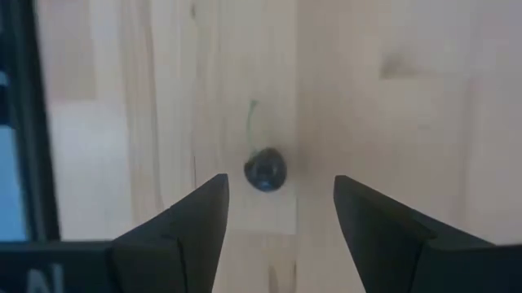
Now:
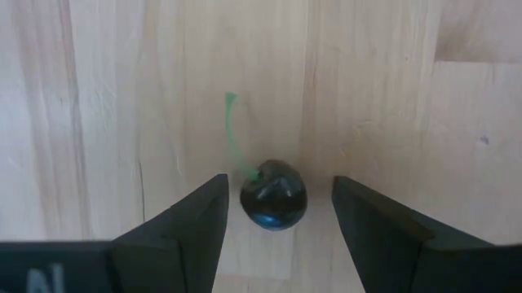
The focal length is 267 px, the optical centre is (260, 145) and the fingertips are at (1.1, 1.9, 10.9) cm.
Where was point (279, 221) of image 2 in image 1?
[271, 185]
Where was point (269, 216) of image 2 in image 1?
[265, 181]
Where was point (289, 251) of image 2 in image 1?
[293, 212]
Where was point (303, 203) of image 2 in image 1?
[284, 172]
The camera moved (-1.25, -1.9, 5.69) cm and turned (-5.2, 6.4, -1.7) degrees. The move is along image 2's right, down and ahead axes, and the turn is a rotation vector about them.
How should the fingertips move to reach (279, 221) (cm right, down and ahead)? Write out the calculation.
Match in image 1: (271, 185)
Lens distortion: small
Corrected for the turn = (271, 185) rotated by (5.2, -6.4, 1.7) degrees = (240, 160)
Disparity in y = 160 - 221 = -61 px
Pixels from centre = 160 - 145 = 15 px
Depth = (focal length · move down - pixels from centre · move ahead) / disparity = (267 · (-1.9) - 15 · 5.69) / (-61) = (-507.3 - 85.35) / (-61) = -592.65 / (-61) = 9.7 cm
Right of the camera = (x - centre x) · depth / focal length = (279 - 260) · 9.7 / 267 = 0.7 cm
Down from the camera = (y - centre y) · depth / focal length = (221 - 145) · 9.7 / 267 = 2.8 cm
From the fingertips = (right, down, depth) - fingertips = (0.7, 2.8, 9.7) - (1.1, 1.9, 10.9) = (-0.4, 0.9, -1.2) cm
Between the fingers? yes
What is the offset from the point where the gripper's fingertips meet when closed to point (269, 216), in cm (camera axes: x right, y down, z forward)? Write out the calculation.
Match in image 1: (265, 181)
Lens distortion: small
Corrected for the turn = (265, 181) rotated by (5.2, -6.4, 1.7) degrees = (234, 156)
Disparity in y = 156 - 216 = -60 px
Pixels from centre = 156 - 145 = 11 px
Depth = (focal length · move down - pixels from centre · move ahead) / disparity = (267 · (-1.9) - 11 · 5.69) / (-60) = (-507.3 - 62.59) / (-60) = -569.89 / (-60) = 9.5 cm
Right of the camera = (x - centre x) · depth / focal length = (269 - 260) · 9.5 / 267 = 0.3 cm
Down from the camera = (y - centre y) · depth / focal length = (216 - 145) · 9.5 / 267 = 2.5 cm
From the fingertips = (right, down, depth) - fingertips = (0.3, 2.5, 9.5) - (1.1, 1.9, 10.9) = (-0.8, 0.6, -1.4) cm
Between the fingers? yes
